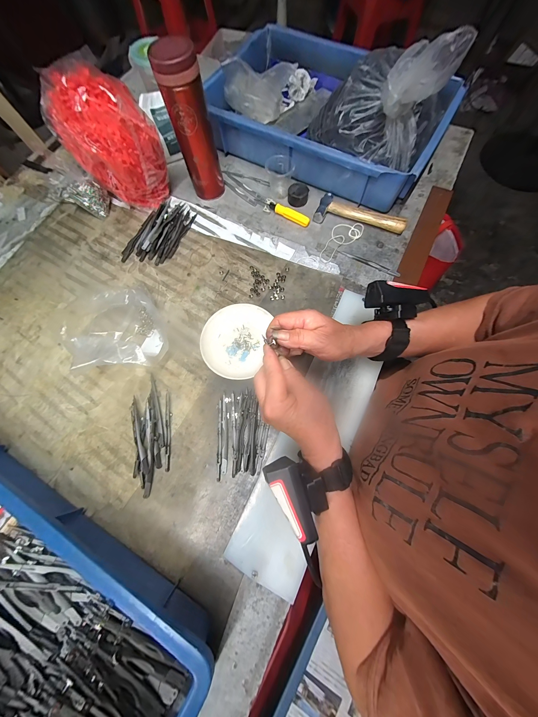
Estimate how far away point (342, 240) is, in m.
0.429
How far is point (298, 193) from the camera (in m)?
0.446
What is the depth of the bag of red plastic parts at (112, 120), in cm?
40.7
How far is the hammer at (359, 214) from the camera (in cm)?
43.9
